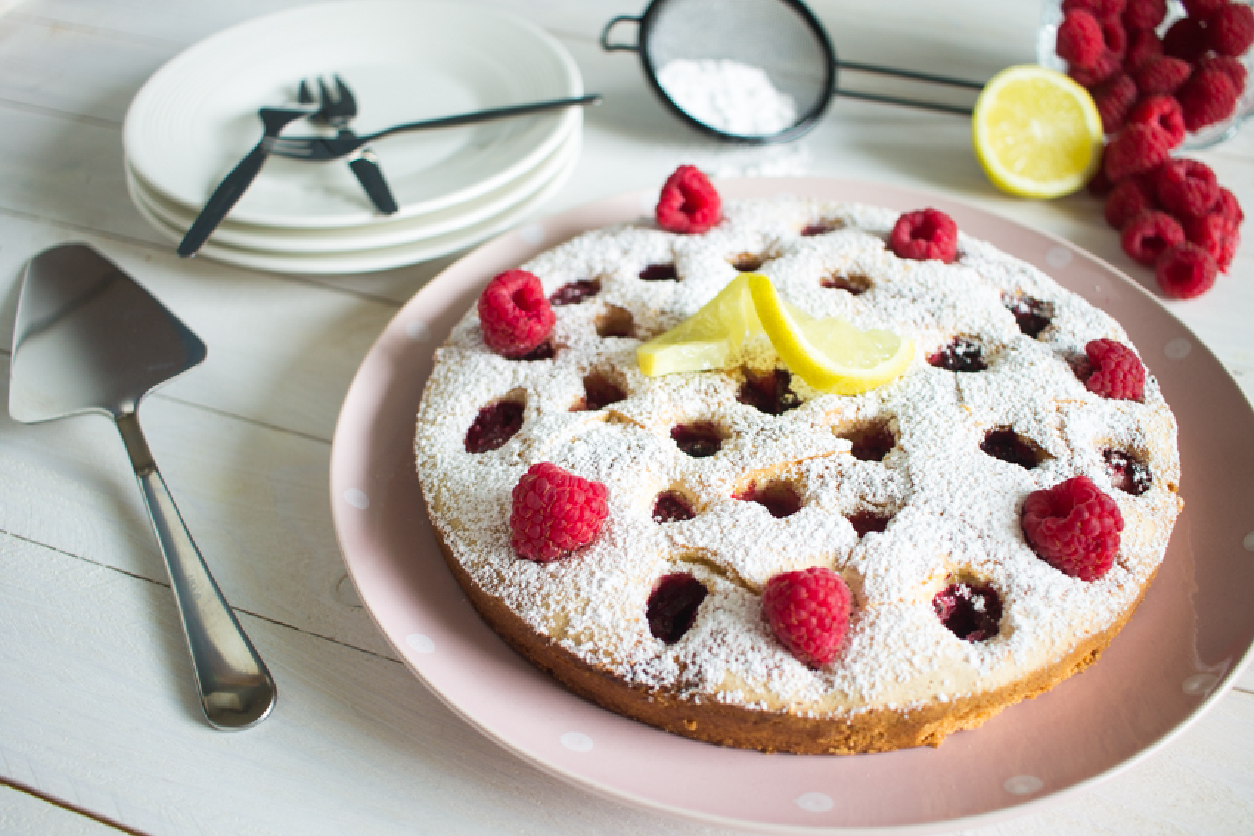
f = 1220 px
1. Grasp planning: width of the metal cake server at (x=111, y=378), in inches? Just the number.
2.8
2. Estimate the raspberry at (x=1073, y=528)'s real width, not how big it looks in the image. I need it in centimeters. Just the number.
2.7
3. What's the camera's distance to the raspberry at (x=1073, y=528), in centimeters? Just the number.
35.2
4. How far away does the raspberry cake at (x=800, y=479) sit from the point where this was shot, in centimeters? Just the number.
38.4
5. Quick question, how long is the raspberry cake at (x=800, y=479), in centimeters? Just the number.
23.9
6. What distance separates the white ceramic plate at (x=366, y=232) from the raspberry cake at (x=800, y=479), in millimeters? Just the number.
213
